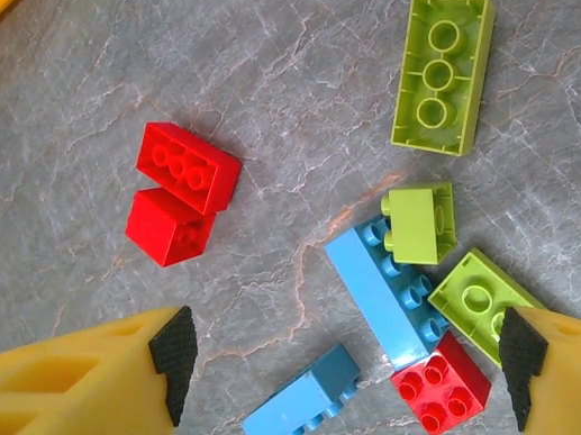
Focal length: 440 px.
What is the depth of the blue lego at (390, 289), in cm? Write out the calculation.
Physical span ≈ 6.2 cm
Edges: (354, 227), (428, 354)
Span in the image = √((428 − 354)² + (354 − 227)²) = 147 px
Distance = focal length × physical span ÷ span in the image = 440 × 6.2 ÷ 147 = 18.6 cm
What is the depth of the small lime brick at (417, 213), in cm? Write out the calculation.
Physical span ≈ 3.2 cm
Edges: (415, 185), (422, 263)
Span in the image = √((422 − 415)² + (263 − 185)²) = 78 px
Distance = focal length × physical span ÷ span in the image = 440 × 3.2 ÷ 78 = 18.1 cm
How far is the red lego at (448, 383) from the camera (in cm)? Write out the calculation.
Physical span ≈ 3.5 cm
Edges: (413, 411), (473, 364)
Span in the image = √((473 − 413)² + (411 − 364)²) = 76 px
Distance = focal length × physical span ÷ span in the image = 440 × 3.5 ÷ 76 = 20.3 cm
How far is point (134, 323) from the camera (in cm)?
8.1
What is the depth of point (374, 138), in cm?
22.3
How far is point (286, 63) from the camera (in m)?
0.24
